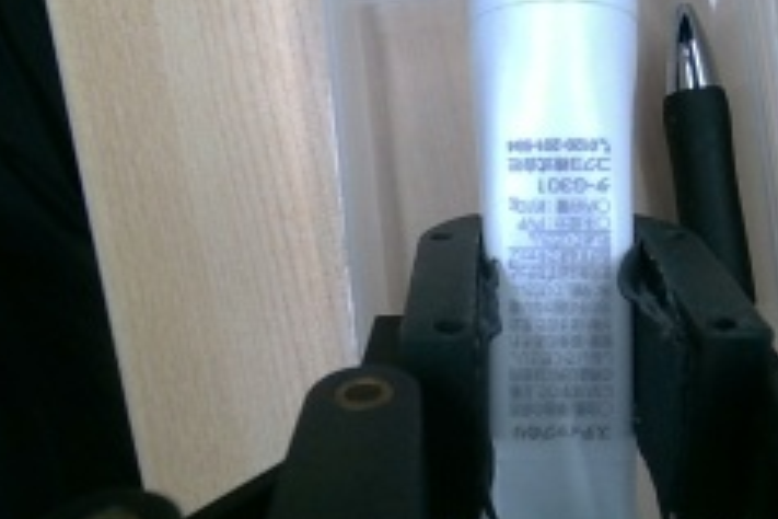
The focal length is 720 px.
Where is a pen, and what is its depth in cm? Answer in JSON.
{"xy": [697, 103], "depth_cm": 12.4}
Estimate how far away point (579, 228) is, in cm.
8.8
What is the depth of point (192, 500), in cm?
13.8
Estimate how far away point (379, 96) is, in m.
0.138
